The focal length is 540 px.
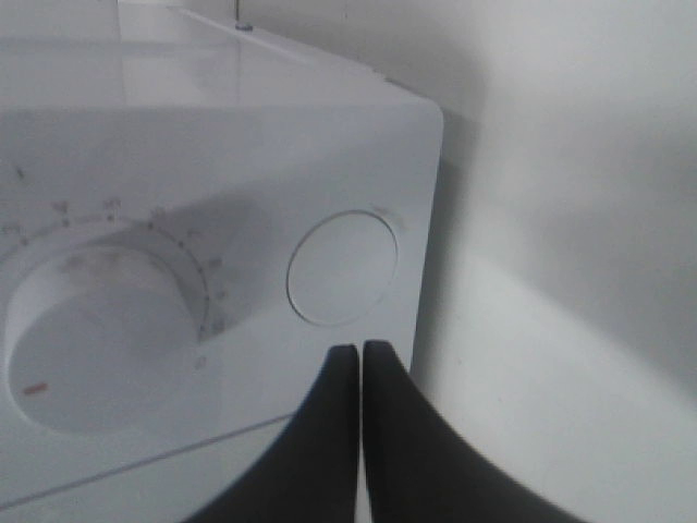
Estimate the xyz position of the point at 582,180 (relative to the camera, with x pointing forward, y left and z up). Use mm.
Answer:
(135, -57, 15)

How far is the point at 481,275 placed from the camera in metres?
0.171

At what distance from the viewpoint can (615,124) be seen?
4.92 inches

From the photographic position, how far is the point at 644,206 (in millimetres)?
121

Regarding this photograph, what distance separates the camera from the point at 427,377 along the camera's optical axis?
0.672 feet

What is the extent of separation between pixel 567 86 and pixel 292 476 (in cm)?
11.2

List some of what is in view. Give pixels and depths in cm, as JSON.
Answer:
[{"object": "round button", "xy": [342, 268], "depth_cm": 15.3}, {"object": "dial", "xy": [98, 327], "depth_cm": 10.8}]

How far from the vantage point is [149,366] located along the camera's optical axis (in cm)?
11.7

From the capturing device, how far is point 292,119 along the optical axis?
130 millimetres

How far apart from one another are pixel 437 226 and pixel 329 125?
0.069m

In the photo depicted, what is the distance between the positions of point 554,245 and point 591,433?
49mm

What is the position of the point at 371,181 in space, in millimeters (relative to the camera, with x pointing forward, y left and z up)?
(147, -6, 16)

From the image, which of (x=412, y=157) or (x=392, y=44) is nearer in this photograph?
(x=412, y=157)

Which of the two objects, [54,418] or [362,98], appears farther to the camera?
[362,98]

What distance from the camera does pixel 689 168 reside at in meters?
0.112

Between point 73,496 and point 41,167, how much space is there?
3.40 inches

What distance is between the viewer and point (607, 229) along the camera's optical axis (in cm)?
13.0

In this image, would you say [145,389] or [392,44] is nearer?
[145,389]
